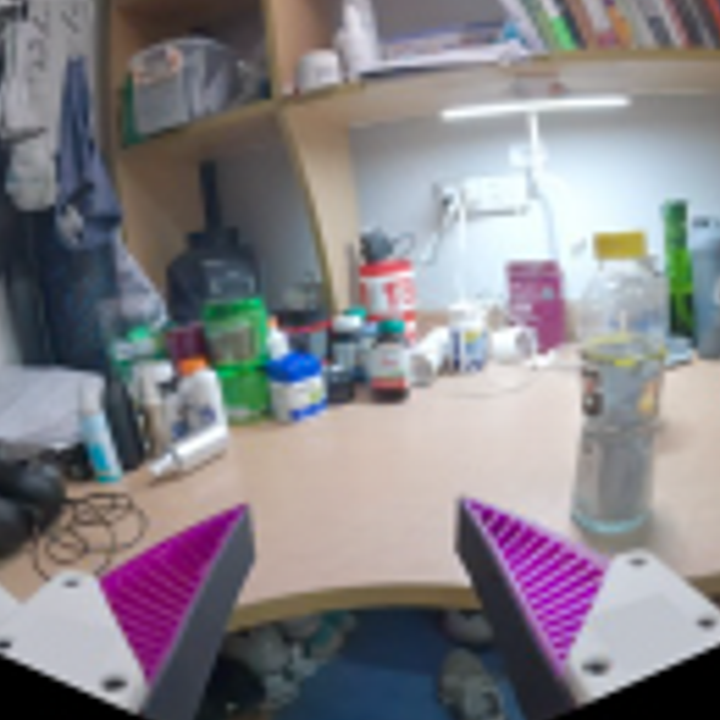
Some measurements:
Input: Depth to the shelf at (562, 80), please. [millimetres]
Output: 608
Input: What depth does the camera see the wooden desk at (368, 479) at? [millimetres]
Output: 502
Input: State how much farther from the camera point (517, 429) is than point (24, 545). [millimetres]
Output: 186
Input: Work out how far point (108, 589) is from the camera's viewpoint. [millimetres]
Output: 91
